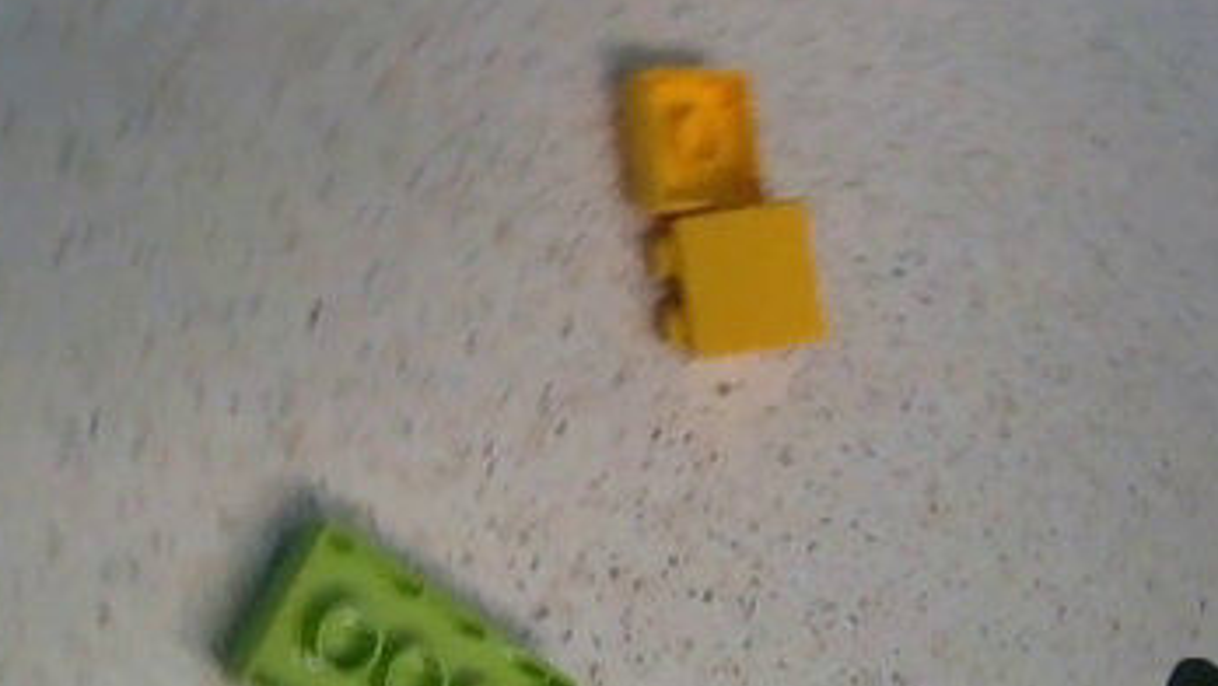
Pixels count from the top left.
To check whether a tray fits between them, you run a ruler from the orange legos toward the green lego located at (x=400, y=670). Which way in the picture does it point, left or right?

left

A person stands across from the camera looking straight at it. To that person, is the green lego located at (x=400, y=670) on the right or left side of the orange legos?

right

Taking the top-left corner as the origin, which would have the maximum y pixel coordinate, the orange legos or the green lego located at (x=400, y=670)?

the green lego

